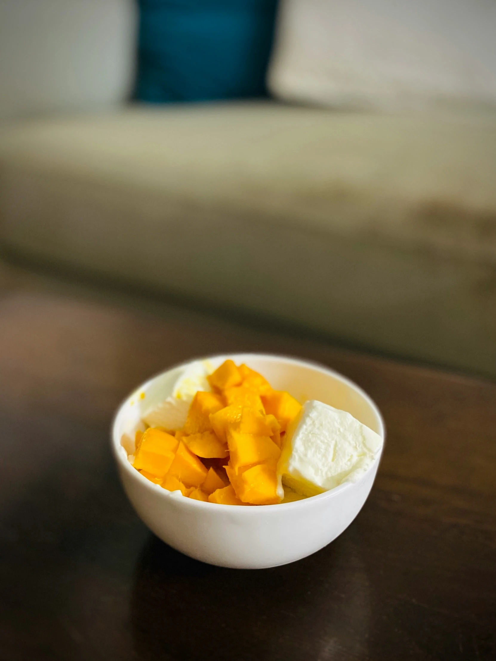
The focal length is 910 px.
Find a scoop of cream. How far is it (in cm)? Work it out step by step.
Position in the image: (325, 449)
Opposite edges: (277, 471), (370, 429)
Size in pixels = sqrt((370 - 277)^2 + (471 - 429)^2) = 102 px
True size ≈ 4.8 cm
Depth = focal length * true size / size in pixels = 910 * 4.8 / 102 = 42.8 cm
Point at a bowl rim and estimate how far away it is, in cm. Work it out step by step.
Position in the image: (241, 508)
Opposite edges: (110, 445), (384, 433)
Size in pixels = sqrt((384 - 110)^2 + (445 - 433)^2) = 274 px
True size ≈ 12.9 cm
Depth = focal length * true size / size in pixels = 910 * 12.9 / 274 = 42.8 cm
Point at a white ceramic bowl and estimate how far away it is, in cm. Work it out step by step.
Position in the image: (249, 522)
Opposite edges: (138, 512), (383, 435)
Size in pixels = sqrt((383 - 138)^2 + (512 - 435)^2) = 257 px
True size ≈ 12.0 cm
Depth = focal length * true size / size in pixels = 910 * 12.0 / 257 = 42.5 cm
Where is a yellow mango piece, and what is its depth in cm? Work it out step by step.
Position in the image: (250, 449)
Opposite edges: (228, 446), (280, 452)
Size in pixels = sqrt((280 - 228)^2 + (452 - 446)^2) = 52 px
True size ≈ 2.5 cm
Depth = focal length * true size / size in pixels = 910 * 2.5 / 52 = 43.8 cm
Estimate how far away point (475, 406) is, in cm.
56.6
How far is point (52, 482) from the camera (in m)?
0.503
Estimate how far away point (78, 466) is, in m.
0.515
